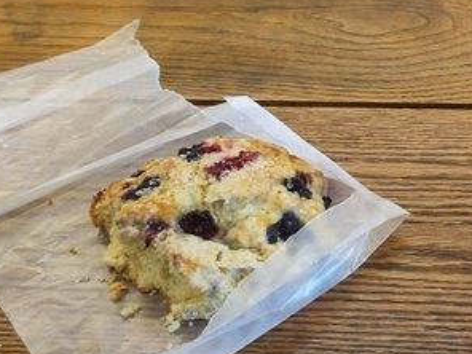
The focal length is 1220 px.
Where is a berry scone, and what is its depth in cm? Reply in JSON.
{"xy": [204, 220], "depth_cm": 56.7}
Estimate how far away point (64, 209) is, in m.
0.605
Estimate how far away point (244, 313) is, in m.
0.540
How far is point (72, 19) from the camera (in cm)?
74.4
